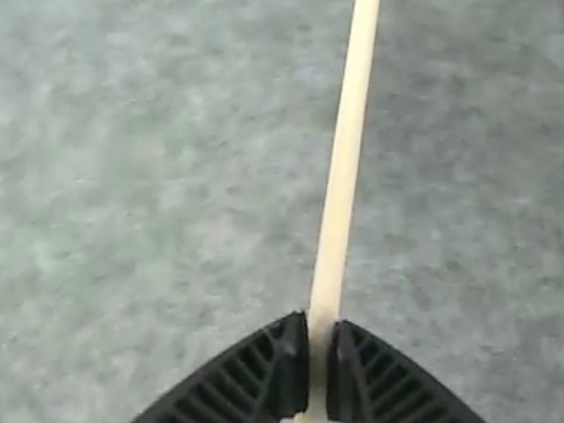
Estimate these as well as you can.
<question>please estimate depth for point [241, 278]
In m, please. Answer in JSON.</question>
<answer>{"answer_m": 0.190}</answer>
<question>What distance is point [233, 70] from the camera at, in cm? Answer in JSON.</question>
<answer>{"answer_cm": 19.0}</answer>
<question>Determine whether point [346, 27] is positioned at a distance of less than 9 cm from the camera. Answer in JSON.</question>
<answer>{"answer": false}</answer>
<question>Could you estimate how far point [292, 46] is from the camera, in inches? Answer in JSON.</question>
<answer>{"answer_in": 7.3}</answer>
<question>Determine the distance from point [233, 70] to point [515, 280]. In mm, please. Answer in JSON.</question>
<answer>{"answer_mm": 100}</answer>
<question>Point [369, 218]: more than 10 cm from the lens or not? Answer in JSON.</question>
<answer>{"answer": true}</answer>
